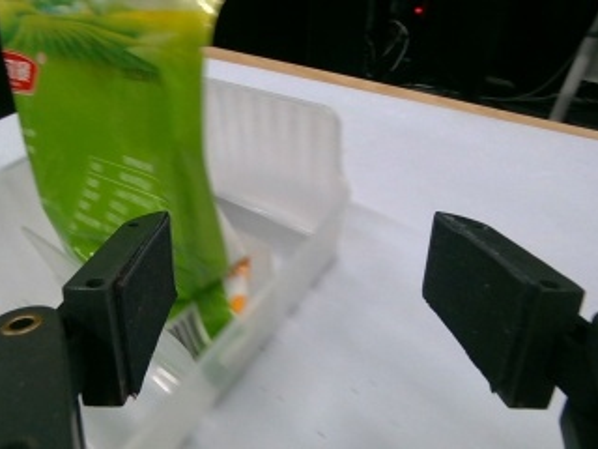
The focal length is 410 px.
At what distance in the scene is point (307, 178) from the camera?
262 mm

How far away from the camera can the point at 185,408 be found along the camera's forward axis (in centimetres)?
17.2

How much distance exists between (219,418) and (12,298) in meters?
0.148

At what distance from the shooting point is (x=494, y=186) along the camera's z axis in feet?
1.059

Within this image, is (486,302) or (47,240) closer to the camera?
(486,302)

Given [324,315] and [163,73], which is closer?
[163,73]

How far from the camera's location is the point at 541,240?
279 mm

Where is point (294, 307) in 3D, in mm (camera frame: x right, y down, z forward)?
(-3, 49, 241)

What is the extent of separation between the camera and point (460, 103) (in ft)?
1.412

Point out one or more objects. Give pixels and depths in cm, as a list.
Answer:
- bin (281, 197): 28.6 cm
- bag (113, 122): 15.2 cm

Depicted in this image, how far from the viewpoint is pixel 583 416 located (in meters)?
0.067

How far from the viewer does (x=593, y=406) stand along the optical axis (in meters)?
0.066

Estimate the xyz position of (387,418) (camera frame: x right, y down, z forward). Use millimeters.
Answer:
(41, 91, 194)

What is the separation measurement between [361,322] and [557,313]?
166 millimetres

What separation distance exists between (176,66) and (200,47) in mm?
10

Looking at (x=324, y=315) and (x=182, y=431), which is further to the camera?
(x=324, y=315)

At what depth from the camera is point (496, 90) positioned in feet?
5.776

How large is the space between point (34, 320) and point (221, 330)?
12.7cm
